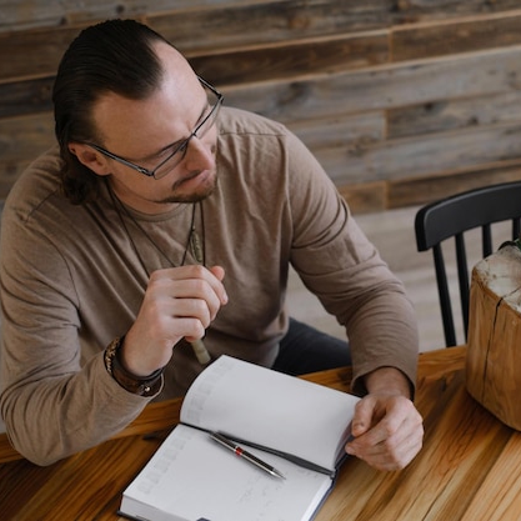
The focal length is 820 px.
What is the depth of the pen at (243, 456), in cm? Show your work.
Edges: (210, 432), (283, 479)
Actual size across the line of sight ≈ 13.0 cm
Size in pixels = sqrt((283 - 210)^2 + (479 - 432)^2) = 87 px
Distance from the camera = focal length * actual size / size in pixels = 820 * 13.0 / 87 = 122.5 cm
